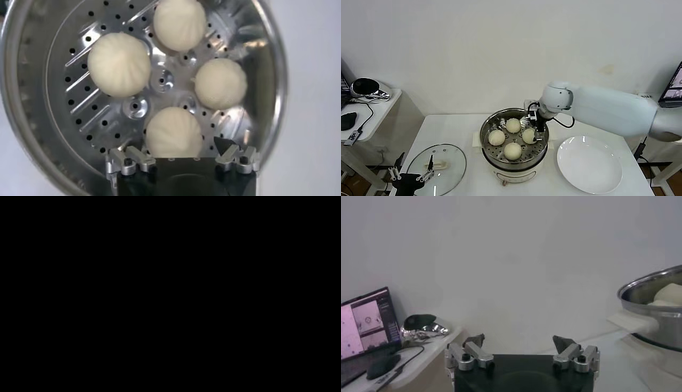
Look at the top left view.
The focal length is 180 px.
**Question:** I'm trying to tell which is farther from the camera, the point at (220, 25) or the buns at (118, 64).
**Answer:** point at (220, 25)

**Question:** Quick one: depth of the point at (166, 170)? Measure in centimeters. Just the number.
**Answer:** 15.0

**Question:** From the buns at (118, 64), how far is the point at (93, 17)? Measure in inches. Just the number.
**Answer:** 3.6

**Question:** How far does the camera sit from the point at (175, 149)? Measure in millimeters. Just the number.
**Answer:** 225

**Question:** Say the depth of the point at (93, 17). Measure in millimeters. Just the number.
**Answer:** 223

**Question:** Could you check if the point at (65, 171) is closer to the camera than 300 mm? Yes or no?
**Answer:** Yes.

